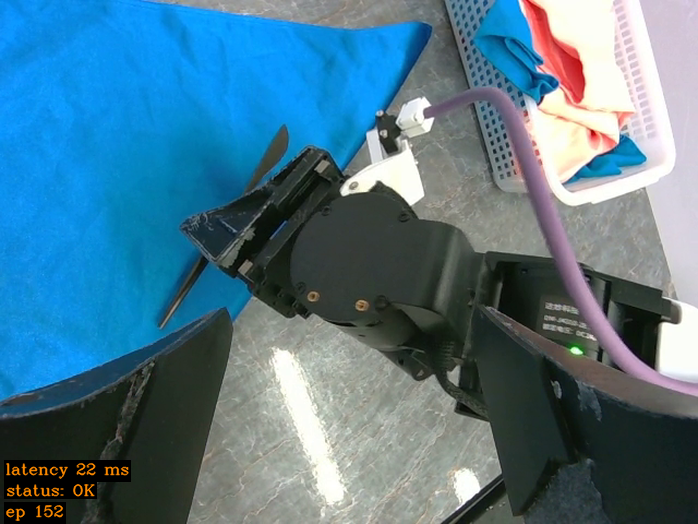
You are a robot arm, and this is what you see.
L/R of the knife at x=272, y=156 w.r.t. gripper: left
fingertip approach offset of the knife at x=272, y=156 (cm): 24.6
